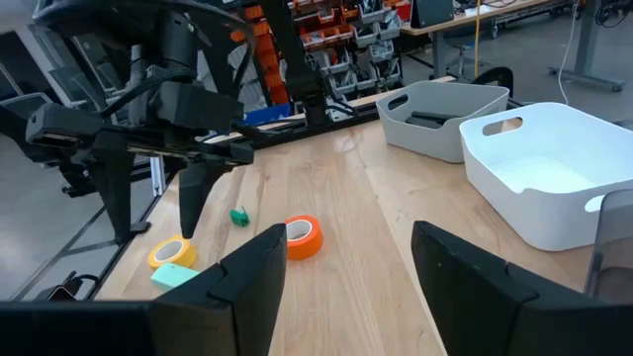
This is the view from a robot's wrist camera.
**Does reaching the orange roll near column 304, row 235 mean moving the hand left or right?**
Left

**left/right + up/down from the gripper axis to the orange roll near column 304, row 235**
Left: 2.8 cm, down: 16.7 cm

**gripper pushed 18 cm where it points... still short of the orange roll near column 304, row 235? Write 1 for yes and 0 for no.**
1

